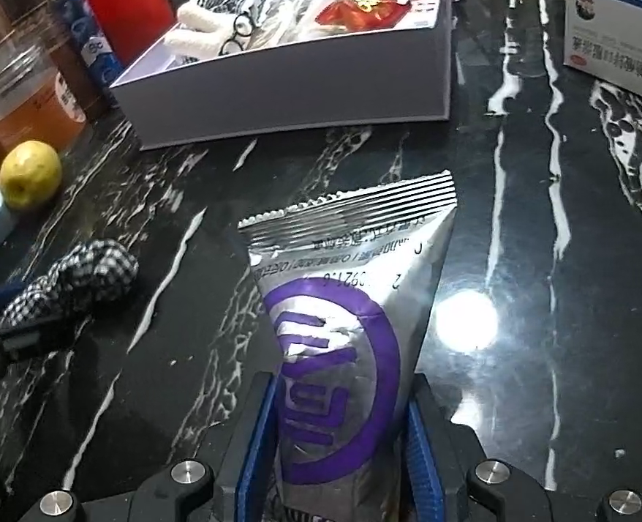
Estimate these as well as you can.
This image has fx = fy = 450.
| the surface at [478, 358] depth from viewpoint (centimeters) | 15.0 |
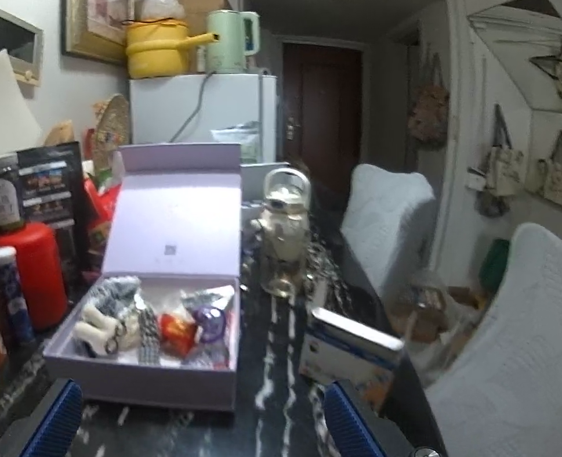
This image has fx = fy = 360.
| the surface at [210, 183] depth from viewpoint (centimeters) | 63.6 |
